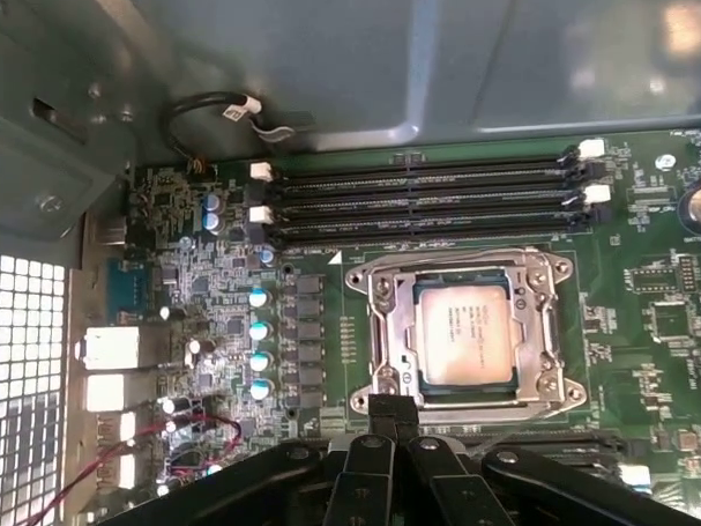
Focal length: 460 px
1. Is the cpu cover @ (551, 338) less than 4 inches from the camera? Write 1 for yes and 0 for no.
0
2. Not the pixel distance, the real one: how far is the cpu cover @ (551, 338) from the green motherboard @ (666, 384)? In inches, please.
~2.2 inches
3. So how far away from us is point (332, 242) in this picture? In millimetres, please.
~214 millimetres
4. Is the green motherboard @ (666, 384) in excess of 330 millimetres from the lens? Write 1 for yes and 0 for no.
0
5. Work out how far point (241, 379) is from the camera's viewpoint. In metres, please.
~0.210 metres
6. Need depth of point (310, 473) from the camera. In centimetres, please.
~10.6 centimetres
